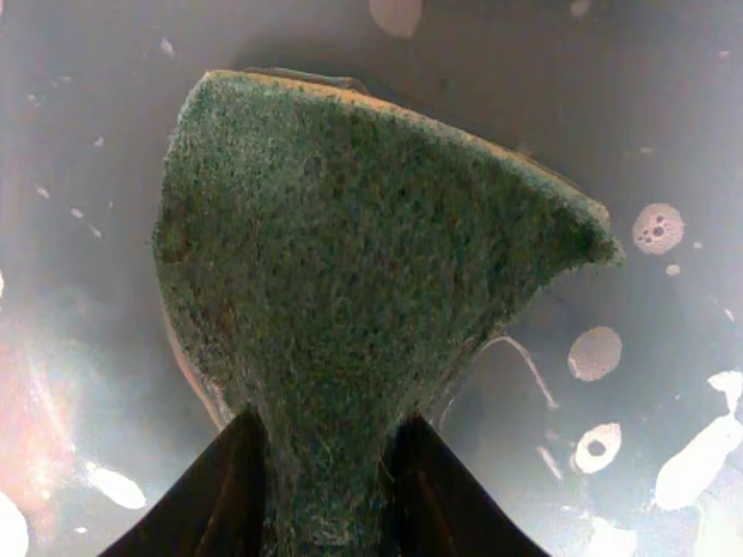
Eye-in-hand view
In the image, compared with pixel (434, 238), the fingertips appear lower.
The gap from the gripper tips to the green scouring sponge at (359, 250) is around 0.038 m.
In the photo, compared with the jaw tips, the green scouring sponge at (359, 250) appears higher.
